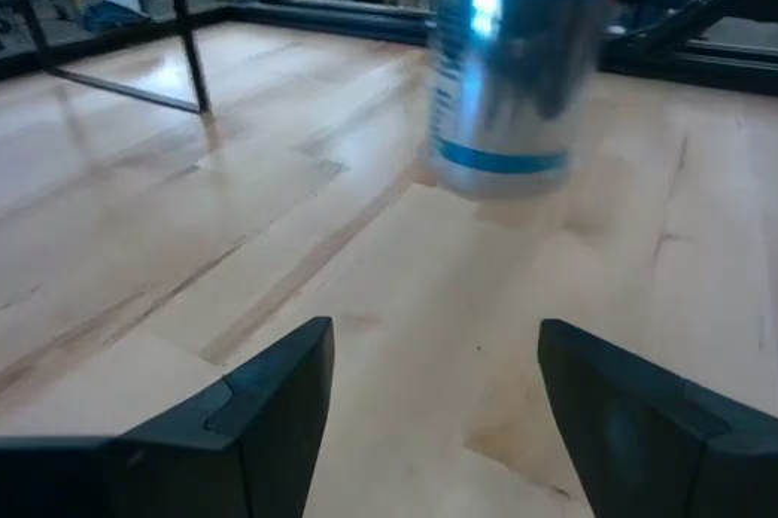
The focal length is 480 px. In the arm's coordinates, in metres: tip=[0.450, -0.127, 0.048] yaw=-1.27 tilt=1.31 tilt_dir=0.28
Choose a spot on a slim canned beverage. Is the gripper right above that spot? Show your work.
Slim canned beverage: pixel (519, 29)
Going straight down, the gripper lands at: (417, 470)
Offset right in the picture ≈ 0.044 m
Offset up in the picture ≈ 0.155 m
Picture right, in the arm's axes = (cos(yaw), sin(yaw)) = (cos(-1.27), sin(-1.27)) = (0.296, -0.955)
Picture up, in the arm's axes = (-sin(yaw), cos(yaw)) = (0.955, 0.296)
Move = offset right · picture right + offset up · picture up = 0.044 · (0.296, -0.955) + 0.155 · (0.955, 0.296) = (0.161, 0.004) m
Target = tip + move = (0.450, -0.127) + (0.161, 0.004) = (0.611, -0.123) m
Length of the move = √(0.161² + 0.004²) = 0.161 m
Lined up (within 0.02 m)? 0.161 ≥ 0.02, so no
